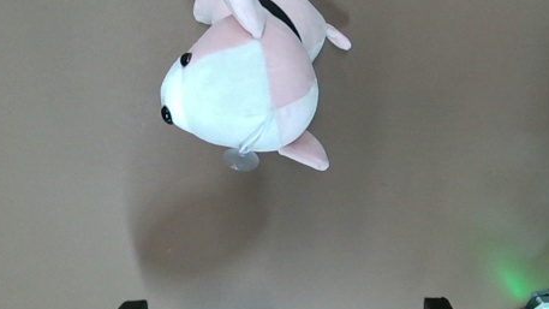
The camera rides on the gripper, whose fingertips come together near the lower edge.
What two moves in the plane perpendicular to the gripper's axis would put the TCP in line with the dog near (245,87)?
3.6 cm to the left, then 7.5 cm up
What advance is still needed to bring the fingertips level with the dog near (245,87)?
~16.1 cm
